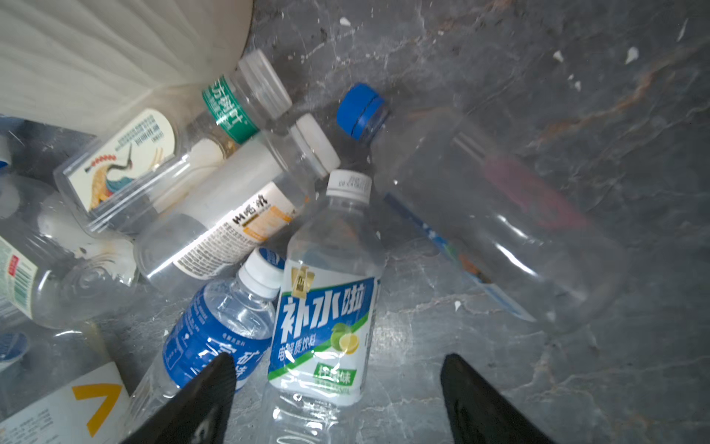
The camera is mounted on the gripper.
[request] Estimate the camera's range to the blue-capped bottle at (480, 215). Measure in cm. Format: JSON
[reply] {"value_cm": 13.4}
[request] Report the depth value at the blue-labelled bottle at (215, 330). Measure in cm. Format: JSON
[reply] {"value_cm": 15.3}
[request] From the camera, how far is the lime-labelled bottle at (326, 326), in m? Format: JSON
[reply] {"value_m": 0.144}
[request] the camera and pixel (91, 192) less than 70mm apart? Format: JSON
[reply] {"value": false}
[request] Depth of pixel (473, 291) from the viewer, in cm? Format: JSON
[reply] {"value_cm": 19.3}
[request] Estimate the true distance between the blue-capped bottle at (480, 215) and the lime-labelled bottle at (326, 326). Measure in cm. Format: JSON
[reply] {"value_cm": 10.3}
